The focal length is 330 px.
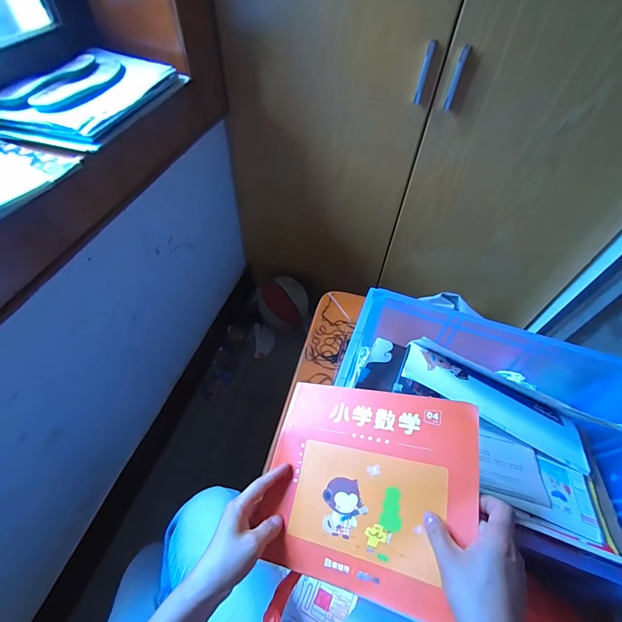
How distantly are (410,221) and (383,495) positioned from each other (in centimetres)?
78.2

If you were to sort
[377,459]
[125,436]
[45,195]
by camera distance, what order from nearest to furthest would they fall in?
[377,459], [45,195], [125,436]

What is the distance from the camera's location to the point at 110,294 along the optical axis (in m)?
0.69

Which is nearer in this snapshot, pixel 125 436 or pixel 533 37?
pixel 533 37

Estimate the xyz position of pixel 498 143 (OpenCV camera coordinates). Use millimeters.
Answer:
(412, -370, 769)

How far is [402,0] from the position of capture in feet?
2.06

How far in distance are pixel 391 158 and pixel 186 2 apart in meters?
0.54

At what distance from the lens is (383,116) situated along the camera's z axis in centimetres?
79.7

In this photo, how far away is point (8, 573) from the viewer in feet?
1.98

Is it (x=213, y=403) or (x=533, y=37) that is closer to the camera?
(x=533, y=37)

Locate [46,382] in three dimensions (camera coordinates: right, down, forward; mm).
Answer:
(-489, 132, 590)

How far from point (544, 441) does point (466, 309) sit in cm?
56.1

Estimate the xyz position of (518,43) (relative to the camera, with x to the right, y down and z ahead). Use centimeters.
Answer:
(37.6, -48.6, 64.1)

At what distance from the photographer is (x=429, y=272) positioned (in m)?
1.07

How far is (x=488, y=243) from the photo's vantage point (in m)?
0.95

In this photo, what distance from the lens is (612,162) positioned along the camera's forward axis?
72.1cm

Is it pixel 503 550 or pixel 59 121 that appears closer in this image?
pixel 503 550

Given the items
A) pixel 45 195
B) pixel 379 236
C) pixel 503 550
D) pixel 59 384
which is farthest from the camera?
pixel 379 236

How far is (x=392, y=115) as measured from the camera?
2.590 feet

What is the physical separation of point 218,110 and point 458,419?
0.88 m

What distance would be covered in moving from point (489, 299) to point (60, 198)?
109.7cm

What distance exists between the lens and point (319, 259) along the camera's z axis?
1.16 m

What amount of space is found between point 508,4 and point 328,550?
891 mm
